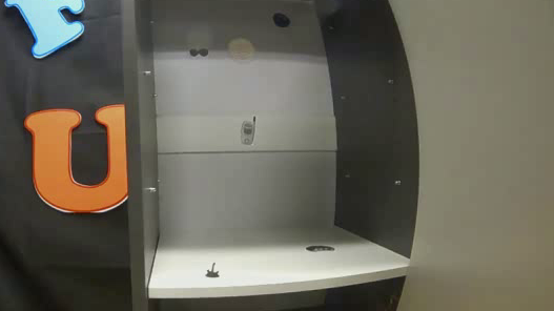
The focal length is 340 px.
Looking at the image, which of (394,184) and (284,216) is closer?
(394,184)

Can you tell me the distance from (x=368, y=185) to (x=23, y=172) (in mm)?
777

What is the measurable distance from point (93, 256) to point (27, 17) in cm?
81.9

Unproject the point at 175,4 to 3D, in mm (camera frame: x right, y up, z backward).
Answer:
(-176, 357, -610)

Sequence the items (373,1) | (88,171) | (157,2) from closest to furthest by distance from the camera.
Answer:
(373,1), (157,2), (88,171)

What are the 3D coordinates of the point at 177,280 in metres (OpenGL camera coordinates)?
(-0.102, -0.155, -0.332)

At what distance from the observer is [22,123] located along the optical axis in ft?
2.20

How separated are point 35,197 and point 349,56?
79.0 cm

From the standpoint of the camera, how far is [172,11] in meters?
0.61

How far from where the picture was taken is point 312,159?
669 mm

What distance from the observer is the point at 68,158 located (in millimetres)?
682

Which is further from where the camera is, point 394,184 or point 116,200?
point 116,200

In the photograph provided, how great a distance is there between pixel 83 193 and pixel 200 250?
16.03 inches

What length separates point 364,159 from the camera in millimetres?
580

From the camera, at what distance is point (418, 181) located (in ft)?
1.39

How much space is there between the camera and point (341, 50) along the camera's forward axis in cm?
62.8

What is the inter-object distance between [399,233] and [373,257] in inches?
2.19

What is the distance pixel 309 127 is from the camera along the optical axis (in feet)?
2.19

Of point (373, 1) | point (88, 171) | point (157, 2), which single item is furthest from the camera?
point (88, 171)

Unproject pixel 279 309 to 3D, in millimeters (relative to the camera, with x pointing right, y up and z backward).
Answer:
(27, -343, -619)

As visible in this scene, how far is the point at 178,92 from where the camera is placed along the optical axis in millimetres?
599

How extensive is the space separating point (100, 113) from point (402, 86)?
2.147ft

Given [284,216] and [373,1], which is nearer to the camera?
[373,1]
